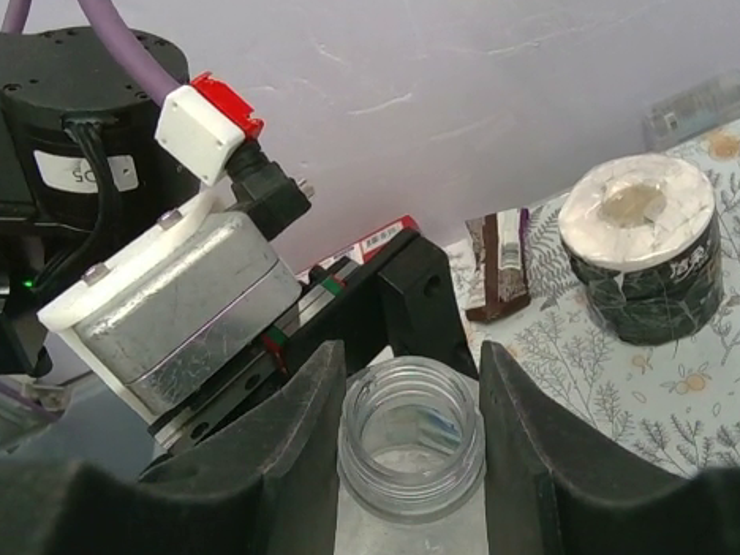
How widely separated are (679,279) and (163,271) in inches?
13.86

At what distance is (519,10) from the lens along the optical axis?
0.511 metres

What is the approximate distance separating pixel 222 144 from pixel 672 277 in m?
0.334

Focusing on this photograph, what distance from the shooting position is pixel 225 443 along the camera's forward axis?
88 millimetres

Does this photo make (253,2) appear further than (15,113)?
Yes

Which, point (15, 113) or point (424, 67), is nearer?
point (15, 113)

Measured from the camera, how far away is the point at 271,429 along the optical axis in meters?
0.093

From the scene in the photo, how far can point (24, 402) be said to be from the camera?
73.0 centimetres

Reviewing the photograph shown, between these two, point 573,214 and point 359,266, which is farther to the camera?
point 573,214

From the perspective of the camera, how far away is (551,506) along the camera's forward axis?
63mm

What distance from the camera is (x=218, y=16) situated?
0.500 meters

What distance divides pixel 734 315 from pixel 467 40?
30.9 cm

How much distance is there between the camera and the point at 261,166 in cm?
14.9

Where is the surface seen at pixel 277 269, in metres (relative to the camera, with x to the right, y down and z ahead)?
(-0.020, -0.002, 0.138)

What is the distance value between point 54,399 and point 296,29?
0.528 meters

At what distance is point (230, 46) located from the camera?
517 millimetres

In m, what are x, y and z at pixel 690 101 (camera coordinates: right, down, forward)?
(0.302, -0.166, 0.561)

